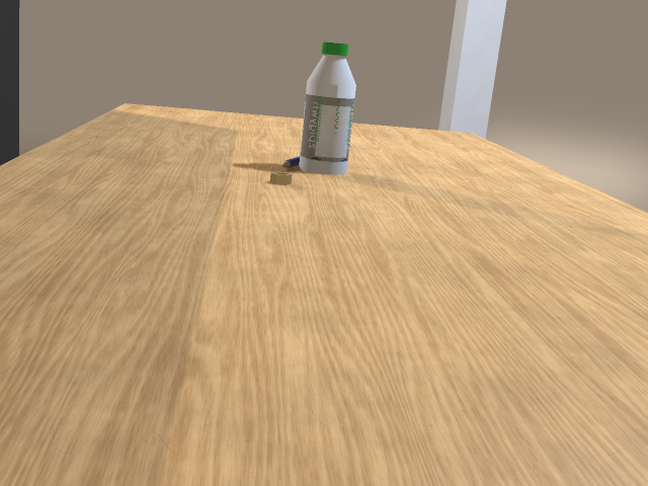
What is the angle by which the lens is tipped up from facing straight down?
76°
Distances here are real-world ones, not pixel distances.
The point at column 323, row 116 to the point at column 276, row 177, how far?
4.6 inches
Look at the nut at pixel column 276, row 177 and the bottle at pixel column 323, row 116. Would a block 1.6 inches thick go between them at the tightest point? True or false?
true
